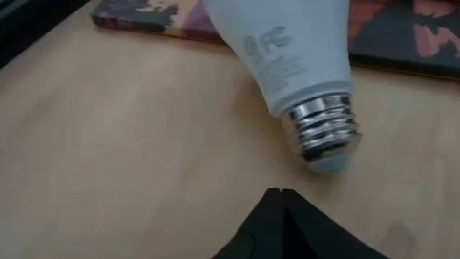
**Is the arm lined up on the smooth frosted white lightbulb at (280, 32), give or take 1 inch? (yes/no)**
no

